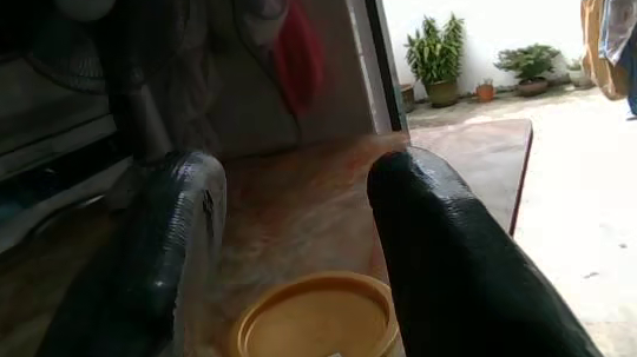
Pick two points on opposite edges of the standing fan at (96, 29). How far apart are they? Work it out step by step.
True size ~ 26.1 cm
Edge pixels: (39, 26), (182, 35)
Size in pixels = sqrt((182 - 39)**2 + (35 - 26)**2) = 143 px
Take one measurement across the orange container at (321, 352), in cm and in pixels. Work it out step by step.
True size ~ 11.5 cm
Edge pixels: (228, 352), (392, 352)
Size in pixels = 392 - 228 = 164 px
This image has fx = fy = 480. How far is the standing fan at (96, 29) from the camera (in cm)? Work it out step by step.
Distance from the camera = focal length * true size / size in pixels = 480 * 26.1 / 143 = 87.6 cm
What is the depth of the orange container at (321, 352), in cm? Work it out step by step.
Distance from the camera = focal length * true size / size in pixels = 480 * 11.5 / 164 = 33.7 cm
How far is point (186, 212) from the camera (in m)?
0.073
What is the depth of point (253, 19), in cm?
103.0
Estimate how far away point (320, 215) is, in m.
0.653
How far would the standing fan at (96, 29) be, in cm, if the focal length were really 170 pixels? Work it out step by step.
Distance from the camera = focal length * true size / size in pixels = 170 * 26.1 / 143 = 31.0 cm
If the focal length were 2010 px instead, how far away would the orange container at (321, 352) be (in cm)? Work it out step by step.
Distance from the camera = focal length * true size / size in pixels = 2010 * 11.5 / 164 = 140.9 cm
